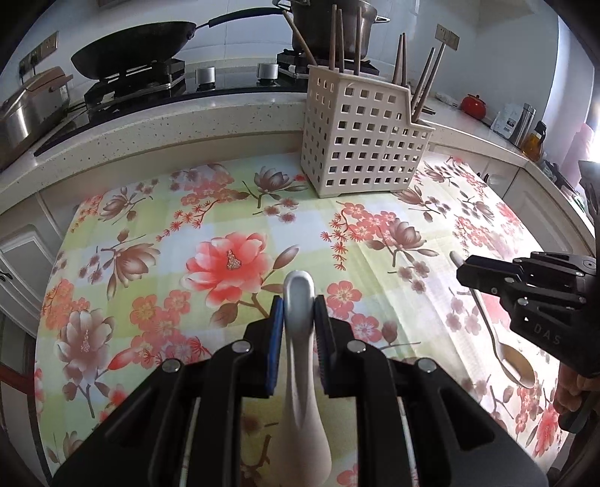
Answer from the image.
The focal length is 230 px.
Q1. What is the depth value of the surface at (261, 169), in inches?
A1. 11.8 inches

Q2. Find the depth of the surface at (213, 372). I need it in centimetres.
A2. 6.1 centimetres

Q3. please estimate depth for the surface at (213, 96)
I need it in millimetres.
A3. 262 millimetres

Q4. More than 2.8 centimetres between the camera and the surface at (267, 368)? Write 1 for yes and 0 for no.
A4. 1

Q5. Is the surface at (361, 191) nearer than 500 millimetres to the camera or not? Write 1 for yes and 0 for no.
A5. 1

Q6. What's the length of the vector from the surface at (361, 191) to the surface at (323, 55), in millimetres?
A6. 365 millimetres

